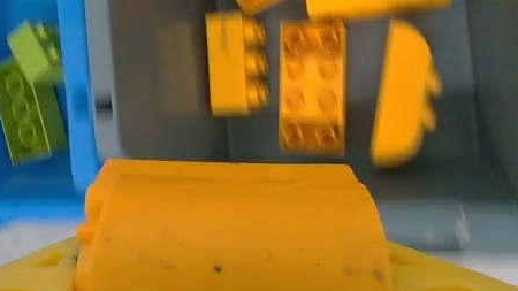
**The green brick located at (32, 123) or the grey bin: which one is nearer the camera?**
the grey bin

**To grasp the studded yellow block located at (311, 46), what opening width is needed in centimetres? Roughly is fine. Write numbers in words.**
three centimetres

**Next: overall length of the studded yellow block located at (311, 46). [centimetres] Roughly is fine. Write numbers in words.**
seven centimetres

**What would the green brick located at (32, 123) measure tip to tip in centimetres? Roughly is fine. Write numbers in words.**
six centimetres

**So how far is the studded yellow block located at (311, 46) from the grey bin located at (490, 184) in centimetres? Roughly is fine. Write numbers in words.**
ten centimetres

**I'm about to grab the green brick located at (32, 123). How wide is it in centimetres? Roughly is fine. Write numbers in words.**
four centimetres

